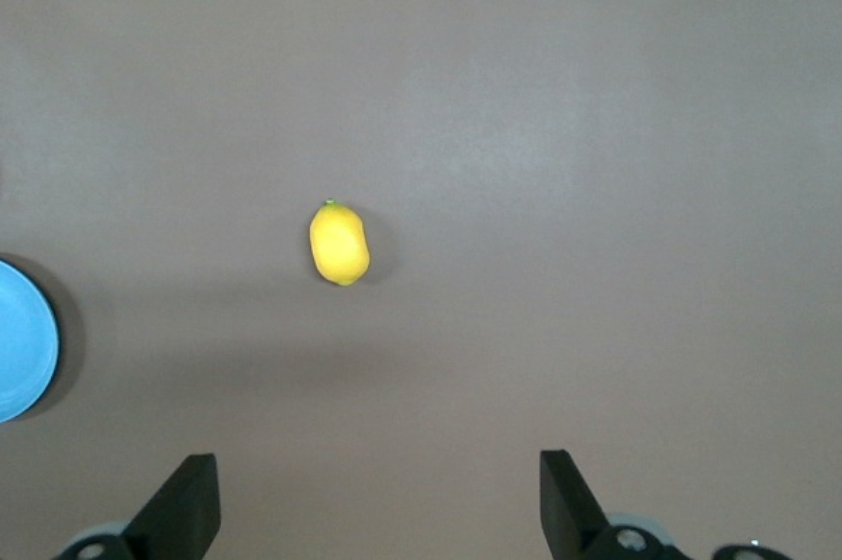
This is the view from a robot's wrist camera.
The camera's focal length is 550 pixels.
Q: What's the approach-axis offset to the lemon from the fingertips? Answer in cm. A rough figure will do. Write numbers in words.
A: forty-one centimetres
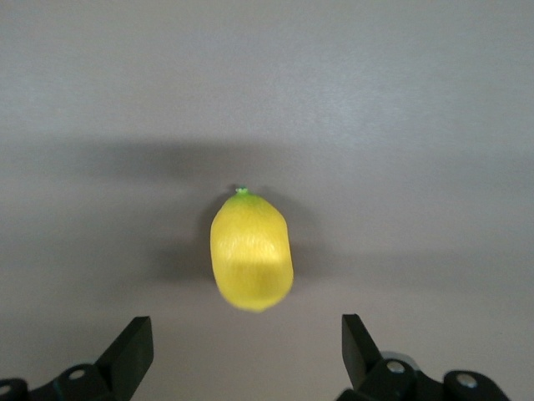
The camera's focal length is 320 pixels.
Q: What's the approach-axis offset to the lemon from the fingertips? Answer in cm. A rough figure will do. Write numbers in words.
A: five centimetres
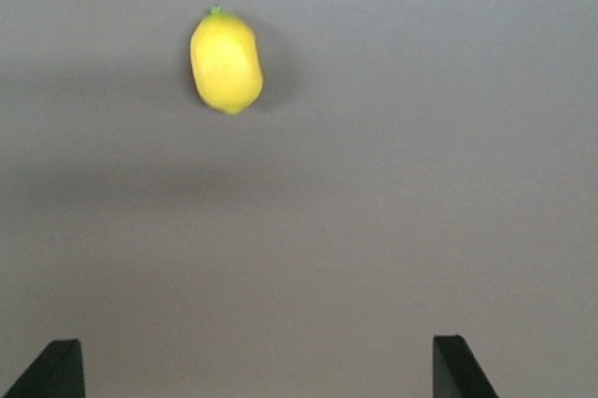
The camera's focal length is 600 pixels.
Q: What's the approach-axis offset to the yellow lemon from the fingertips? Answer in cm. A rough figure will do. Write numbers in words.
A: thirty-five centimetres
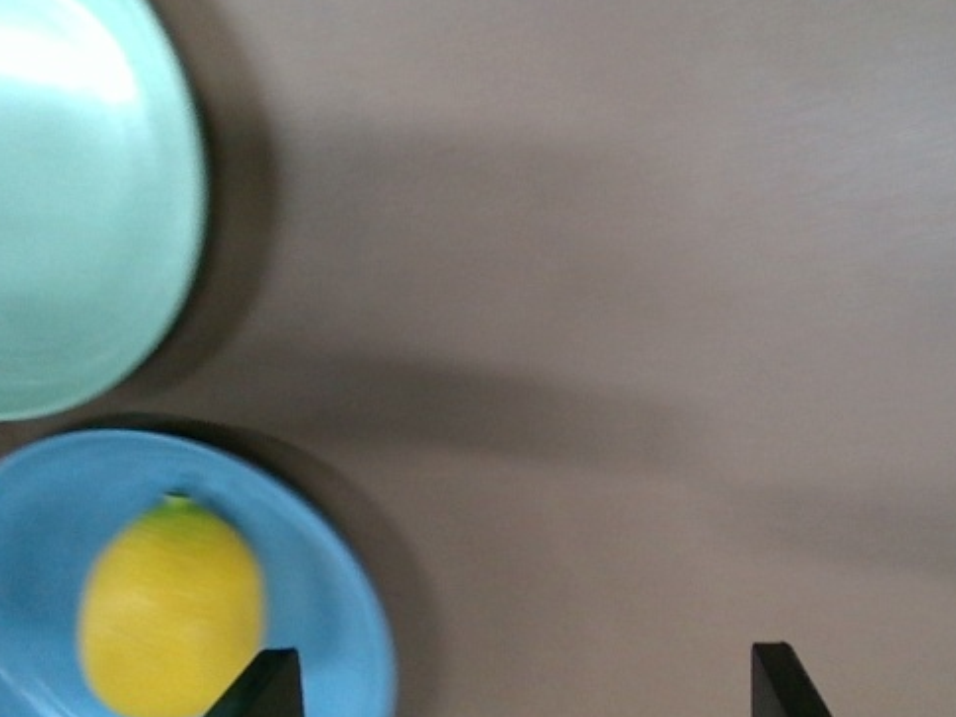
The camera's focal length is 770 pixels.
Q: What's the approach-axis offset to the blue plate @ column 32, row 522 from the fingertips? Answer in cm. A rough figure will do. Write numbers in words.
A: fifteen centimetres
